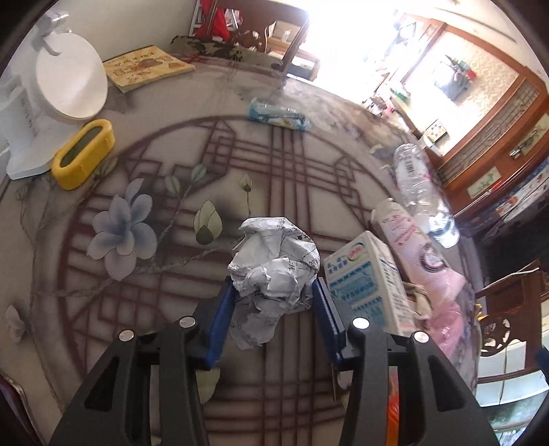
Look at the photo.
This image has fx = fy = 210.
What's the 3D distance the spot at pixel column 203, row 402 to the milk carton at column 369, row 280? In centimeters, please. 15.5
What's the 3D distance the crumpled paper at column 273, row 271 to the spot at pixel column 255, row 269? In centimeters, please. 0.9
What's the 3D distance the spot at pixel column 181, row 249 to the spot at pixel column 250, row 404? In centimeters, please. 13.7
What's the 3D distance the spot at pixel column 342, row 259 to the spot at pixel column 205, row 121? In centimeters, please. 23.0
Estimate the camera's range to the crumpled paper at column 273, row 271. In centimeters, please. 10.3
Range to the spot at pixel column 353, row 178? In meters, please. 0.278
